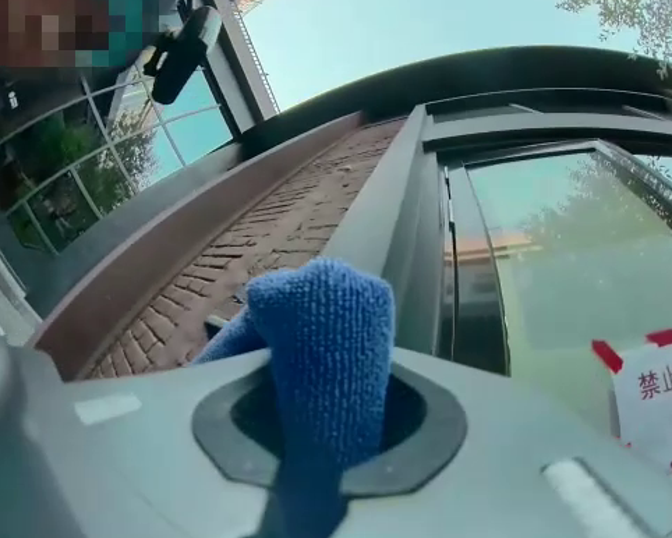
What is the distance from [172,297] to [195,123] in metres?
4.891

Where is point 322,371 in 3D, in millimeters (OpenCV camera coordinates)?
(-4, 35, 70)

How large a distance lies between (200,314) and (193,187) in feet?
13.113

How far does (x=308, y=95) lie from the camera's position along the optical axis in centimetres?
368.4

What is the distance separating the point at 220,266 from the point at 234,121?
503.6 cm

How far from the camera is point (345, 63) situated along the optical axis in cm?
294.4

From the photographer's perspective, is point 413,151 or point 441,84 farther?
point 441,84

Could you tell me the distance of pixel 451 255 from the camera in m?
0.478

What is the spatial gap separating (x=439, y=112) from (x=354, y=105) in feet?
4.750

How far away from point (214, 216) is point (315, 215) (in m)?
0.607

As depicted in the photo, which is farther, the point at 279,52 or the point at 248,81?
the point at 248,81

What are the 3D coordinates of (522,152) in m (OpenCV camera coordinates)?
(0.872, -0.508, 0.695)

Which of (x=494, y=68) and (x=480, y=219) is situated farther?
(x=494, y=68)

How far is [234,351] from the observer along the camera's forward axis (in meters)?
0.098

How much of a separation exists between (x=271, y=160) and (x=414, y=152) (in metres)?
1.065

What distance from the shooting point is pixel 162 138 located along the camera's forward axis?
3.004 m

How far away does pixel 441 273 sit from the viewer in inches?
16.93

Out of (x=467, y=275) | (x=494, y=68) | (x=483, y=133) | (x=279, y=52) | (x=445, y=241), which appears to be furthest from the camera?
(x=279, y=52)

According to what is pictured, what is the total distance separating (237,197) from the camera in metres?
1.112

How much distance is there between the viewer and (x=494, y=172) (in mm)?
702

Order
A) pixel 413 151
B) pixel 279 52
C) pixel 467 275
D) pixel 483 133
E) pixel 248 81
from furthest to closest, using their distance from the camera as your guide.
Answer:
pixel 248 81, pixel 279 52, pixel 483 133, pixel 413 151, pixel 467 275

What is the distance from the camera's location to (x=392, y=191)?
450 mm

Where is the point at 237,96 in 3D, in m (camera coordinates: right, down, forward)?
(-2.391, -4.053, 3.772)
